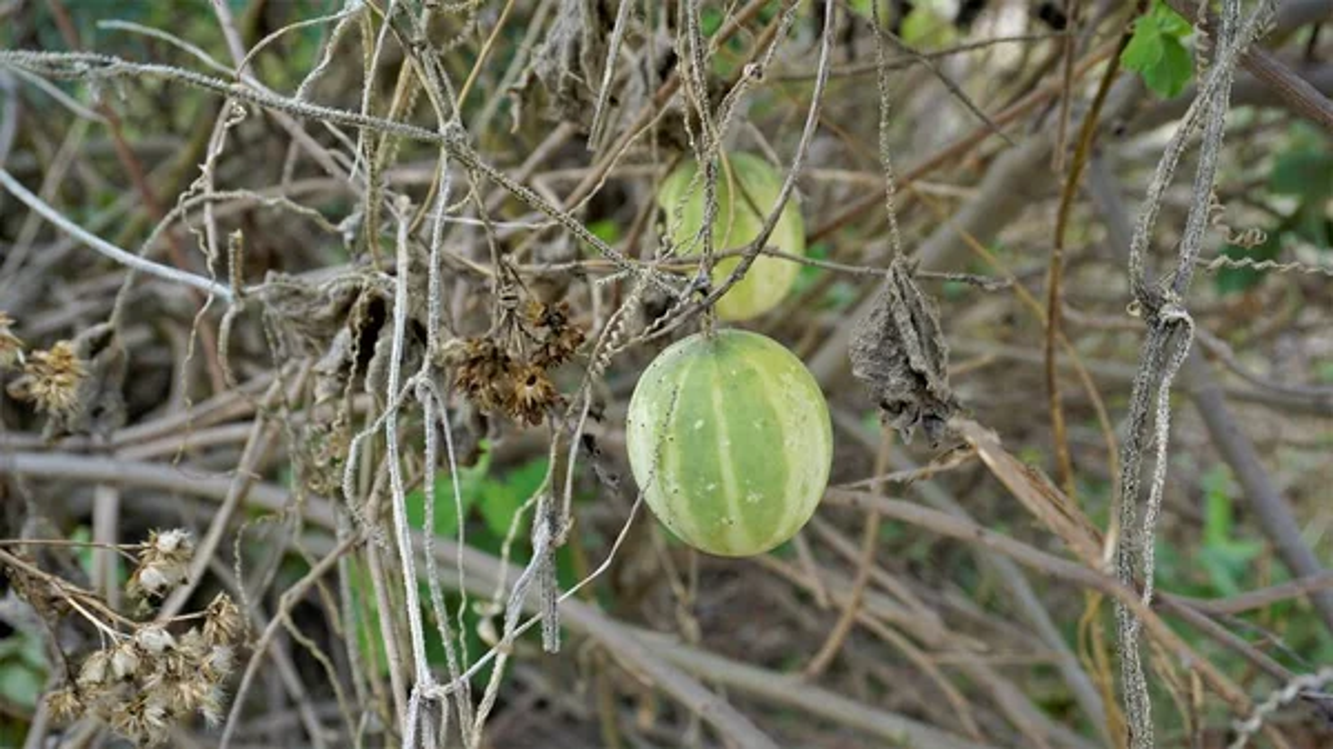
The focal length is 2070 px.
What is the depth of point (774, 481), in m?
0.584
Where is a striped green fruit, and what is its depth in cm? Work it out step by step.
Location: (729, 441)
Endpoints: (700, 334), (758, 552)
Span in the image = √((758 - 700)² + (552 - 334)²) = 226 px
Actual span ≈ 6.4 cm
Distance = focal length · actual span / span in the image = 2070 · 6.4 / 226 = 58.6 cm
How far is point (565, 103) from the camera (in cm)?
70.9
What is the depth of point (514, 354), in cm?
61.8
